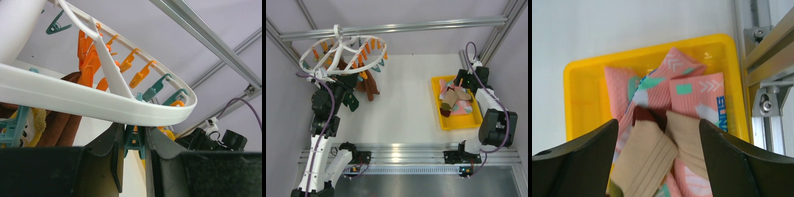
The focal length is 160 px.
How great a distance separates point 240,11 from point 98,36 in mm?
776

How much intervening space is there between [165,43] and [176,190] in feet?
2.454

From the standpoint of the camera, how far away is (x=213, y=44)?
34.1 cm

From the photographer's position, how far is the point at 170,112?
0.367 ft

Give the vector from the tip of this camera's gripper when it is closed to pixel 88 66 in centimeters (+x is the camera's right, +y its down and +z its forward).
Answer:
(-6.0, -6.2, 6.6)

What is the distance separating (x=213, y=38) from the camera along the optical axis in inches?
12.73

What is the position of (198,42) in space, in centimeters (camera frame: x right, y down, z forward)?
(31.7, -27.3, 76.6)

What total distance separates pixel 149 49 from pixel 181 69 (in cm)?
27.0

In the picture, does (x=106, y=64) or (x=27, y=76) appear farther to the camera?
(x=106, y=64)

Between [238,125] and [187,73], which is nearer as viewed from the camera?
[238,125]

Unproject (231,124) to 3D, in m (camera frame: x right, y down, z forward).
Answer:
(0.509, 0.133, 0.820)

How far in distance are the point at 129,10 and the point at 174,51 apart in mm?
312

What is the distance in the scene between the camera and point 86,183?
1.58 inches

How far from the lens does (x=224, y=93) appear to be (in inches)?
34.71

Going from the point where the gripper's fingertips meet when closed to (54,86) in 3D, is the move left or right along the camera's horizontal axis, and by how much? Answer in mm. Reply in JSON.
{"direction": "left", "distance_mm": 38}

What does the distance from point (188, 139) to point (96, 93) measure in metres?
0.641

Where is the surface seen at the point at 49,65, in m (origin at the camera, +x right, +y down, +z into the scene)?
(-0.342, -0.134, 0.648)

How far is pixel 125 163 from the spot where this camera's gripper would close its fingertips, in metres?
0.520

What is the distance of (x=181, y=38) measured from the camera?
2.355 feet

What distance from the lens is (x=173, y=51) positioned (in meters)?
0.769

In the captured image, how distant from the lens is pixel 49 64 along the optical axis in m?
0.642

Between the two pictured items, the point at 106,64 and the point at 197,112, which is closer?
the point at 106,64

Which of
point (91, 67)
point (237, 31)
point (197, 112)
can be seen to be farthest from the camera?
point (197, 112)

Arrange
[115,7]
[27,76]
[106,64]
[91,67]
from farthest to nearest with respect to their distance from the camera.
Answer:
[115,7] → [91,67] → [106,64] → [27,76]

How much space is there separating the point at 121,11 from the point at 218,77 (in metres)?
0.689

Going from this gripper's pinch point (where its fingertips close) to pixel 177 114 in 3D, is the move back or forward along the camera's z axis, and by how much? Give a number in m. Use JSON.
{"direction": "back", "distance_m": 0.031}

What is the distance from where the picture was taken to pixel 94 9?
0.525m
